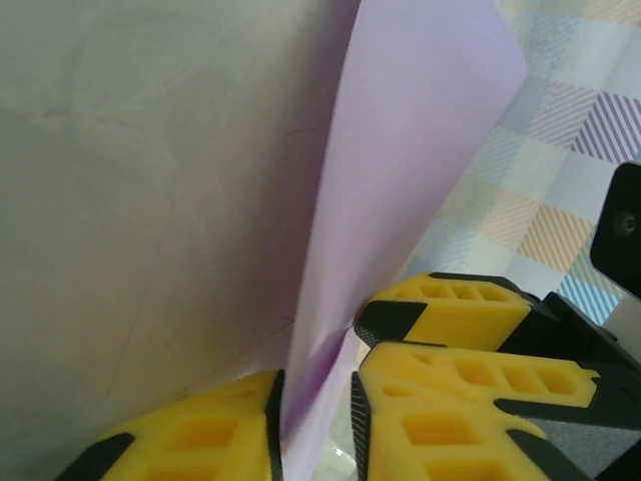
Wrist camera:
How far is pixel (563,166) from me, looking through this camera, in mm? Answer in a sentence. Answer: Along the camera's viewing axis, pixel (563,166) is 575 mm out.
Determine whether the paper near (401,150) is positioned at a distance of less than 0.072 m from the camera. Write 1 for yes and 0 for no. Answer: 0
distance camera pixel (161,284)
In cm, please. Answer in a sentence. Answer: Pixel (161,284) sits 6.4 cm from the camera.
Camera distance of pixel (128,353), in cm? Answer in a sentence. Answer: Pixel (128,353) is at a depth of 6.5 cm.
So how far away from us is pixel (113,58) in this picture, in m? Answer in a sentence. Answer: In camera coordinates, pixel (113,58) has a depth of 0.043 m.
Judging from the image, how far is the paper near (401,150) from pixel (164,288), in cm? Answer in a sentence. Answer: From the paper near (401,150) to pixel (164,288) it is 7.2 cm.
